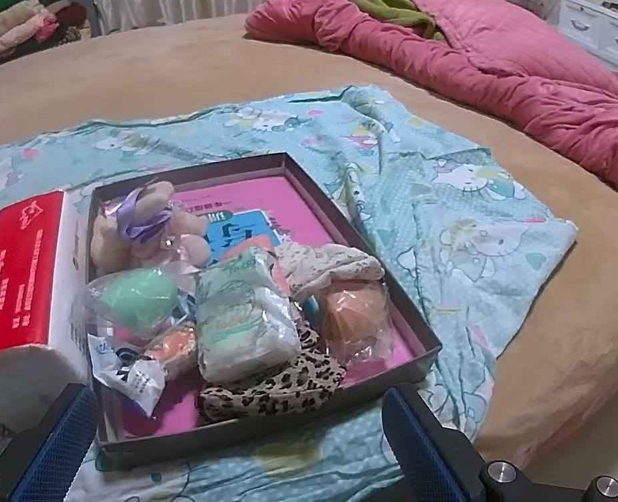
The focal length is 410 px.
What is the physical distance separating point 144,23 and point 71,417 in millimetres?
2991

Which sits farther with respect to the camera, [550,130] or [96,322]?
[550,130]

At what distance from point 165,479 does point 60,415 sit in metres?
0.155

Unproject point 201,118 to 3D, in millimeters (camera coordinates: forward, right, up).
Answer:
(640, -172, 222)

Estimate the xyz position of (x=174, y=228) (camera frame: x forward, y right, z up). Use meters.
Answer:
(0.331, -0.112, 0.020)

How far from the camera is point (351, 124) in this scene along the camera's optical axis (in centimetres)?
62.6

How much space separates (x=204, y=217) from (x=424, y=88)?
62.9 cm

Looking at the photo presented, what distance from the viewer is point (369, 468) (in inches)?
8.90

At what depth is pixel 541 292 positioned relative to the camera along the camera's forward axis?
347mm

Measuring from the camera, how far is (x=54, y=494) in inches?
2.75

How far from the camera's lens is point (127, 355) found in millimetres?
233

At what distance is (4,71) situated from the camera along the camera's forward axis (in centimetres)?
119.0

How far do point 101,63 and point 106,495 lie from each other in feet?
4.007

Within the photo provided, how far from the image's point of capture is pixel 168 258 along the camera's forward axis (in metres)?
0.311

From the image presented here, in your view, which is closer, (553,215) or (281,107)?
(553,215)

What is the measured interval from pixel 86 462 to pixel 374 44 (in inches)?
38.73

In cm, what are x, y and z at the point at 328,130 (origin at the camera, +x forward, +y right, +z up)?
(60.7, 3.4, 18.2)

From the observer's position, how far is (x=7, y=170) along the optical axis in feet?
1.663

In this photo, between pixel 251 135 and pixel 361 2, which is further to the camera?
pixel 361 2

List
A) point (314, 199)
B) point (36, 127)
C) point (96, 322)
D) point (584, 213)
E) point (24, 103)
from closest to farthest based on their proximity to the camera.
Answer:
1. point (96, 322)
2. point (314, 199)
3. point (584, 213)
4. point (36, 127)
5. point (24, 103)

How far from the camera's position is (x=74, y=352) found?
21.4cm

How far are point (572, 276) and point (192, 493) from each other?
1.316ft

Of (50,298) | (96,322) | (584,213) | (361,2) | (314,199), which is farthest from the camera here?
(361,2)
